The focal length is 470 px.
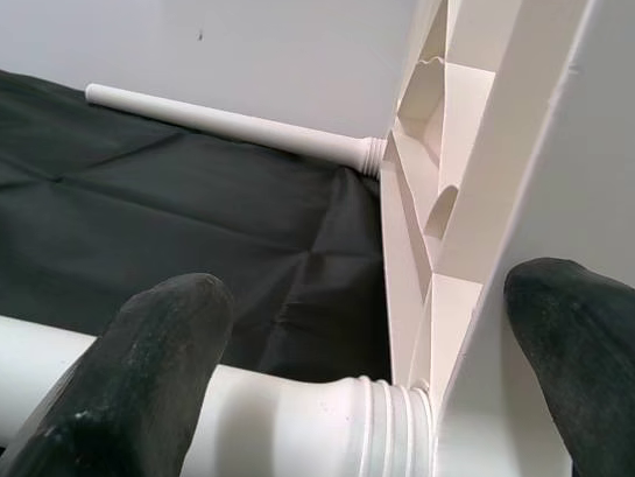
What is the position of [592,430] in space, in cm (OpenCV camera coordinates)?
(4.1, 2.9, 6.9)

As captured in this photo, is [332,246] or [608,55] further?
[332,246]

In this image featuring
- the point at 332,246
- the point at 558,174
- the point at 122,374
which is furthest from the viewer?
the point at 332,246

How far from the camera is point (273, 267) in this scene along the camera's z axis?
320 millimetres

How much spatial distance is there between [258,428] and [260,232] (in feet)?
0.853

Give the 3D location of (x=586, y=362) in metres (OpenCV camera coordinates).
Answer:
(0.040, 0.018, 0.069)

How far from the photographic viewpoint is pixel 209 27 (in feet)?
2.080

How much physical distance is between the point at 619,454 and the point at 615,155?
0.053 m

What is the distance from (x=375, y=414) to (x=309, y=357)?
0.391 feet

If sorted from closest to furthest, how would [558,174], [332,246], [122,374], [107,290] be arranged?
[122,374], [558,174], [107,290], [332,246]

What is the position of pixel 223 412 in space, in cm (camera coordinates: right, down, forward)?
(-2.4, 4.4, 12.0)

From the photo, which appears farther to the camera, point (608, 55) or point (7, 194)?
point (7, 194)

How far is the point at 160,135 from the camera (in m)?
0.539

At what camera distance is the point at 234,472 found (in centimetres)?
11.6

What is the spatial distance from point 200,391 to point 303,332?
168 millimetres

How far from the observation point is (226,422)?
11.9 centimetres

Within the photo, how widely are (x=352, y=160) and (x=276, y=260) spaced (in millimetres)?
211

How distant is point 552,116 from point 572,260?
29mm

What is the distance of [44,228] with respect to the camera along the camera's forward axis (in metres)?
0.288

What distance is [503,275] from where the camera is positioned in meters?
0.097

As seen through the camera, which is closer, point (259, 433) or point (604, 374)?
point (604, 374)

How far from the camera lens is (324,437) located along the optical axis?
0.372 ft

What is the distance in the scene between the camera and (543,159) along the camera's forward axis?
0.089 metres
